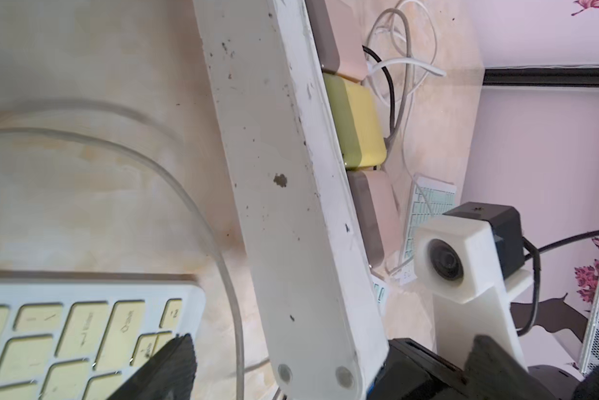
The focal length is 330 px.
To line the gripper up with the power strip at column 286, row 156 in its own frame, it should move 0.6 inches left and 1.6 inches up.
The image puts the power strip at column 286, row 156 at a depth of 4.4 inches.
